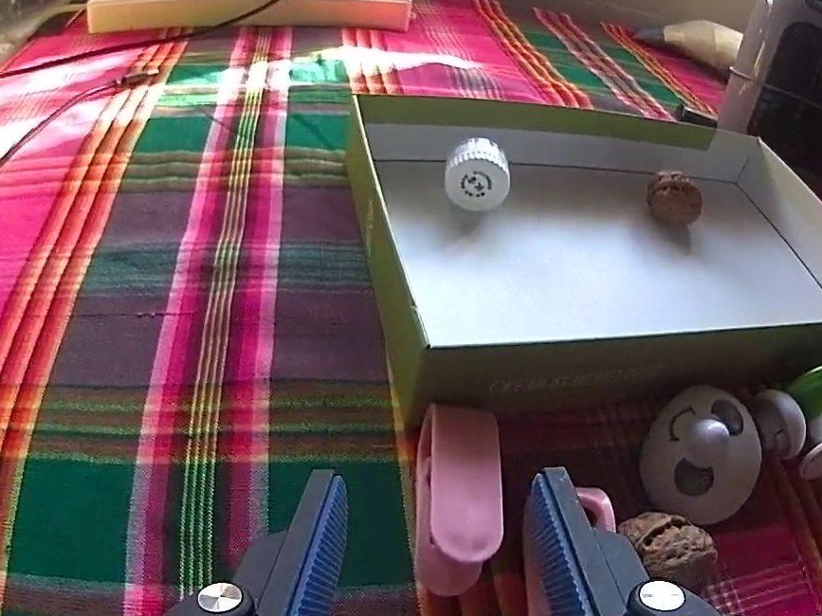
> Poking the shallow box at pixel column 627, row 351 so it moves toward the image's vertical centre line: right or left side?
right
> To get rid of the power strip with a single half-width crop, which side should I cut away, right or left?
left
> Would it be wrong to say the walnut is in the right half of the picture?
no
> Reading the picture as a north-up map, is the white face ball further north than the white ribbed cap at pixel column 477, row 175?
no
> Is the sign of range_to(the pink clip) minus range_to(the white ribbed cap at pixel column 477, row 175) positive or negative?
negative
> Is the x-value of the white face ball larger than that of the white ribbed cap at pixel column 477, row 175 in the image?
yes
